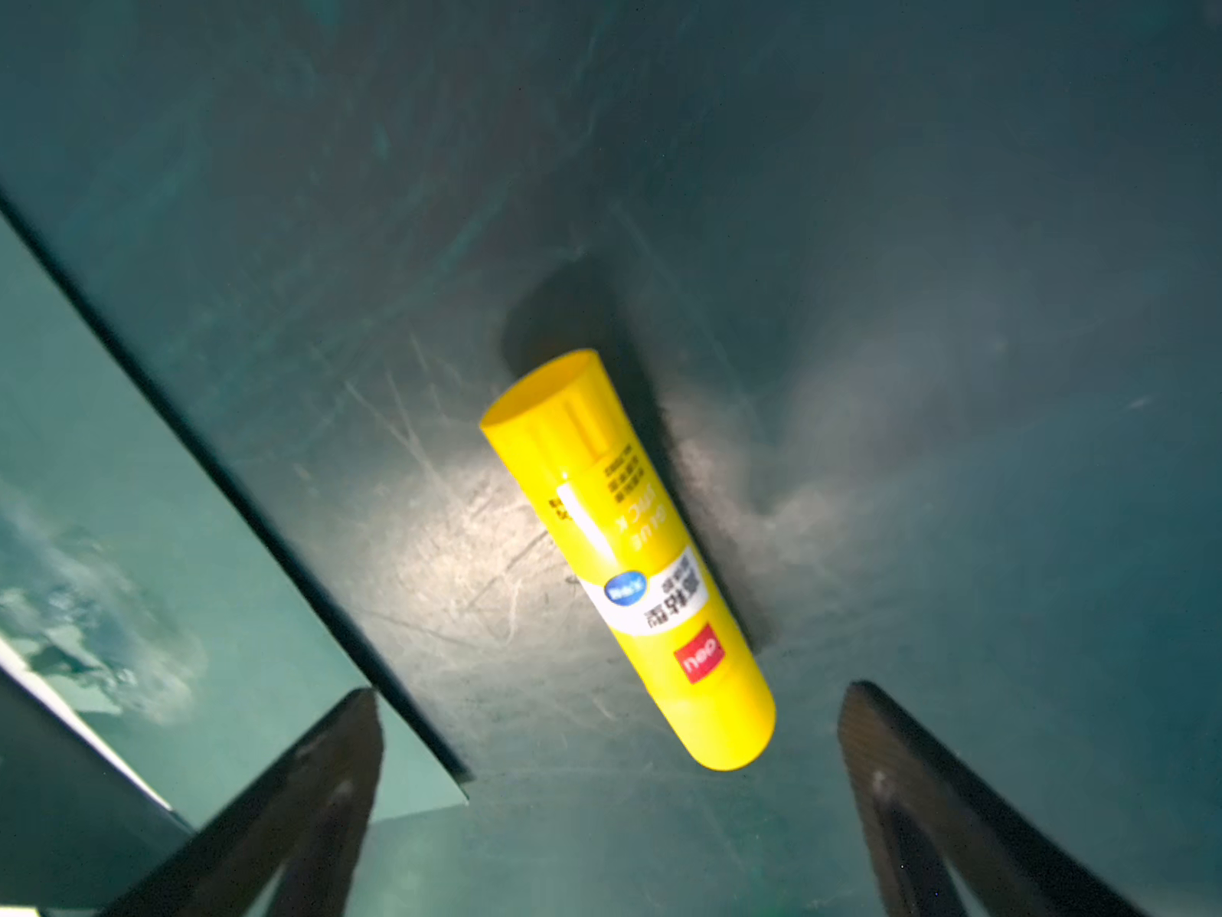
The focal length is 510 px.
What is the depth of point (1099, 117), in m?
0.095
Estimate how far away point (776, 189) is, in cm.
10.2
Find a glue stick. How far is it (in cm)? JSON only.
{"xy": [555, 426], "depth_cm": 9.2}
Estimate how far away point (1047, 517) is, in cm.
12.8
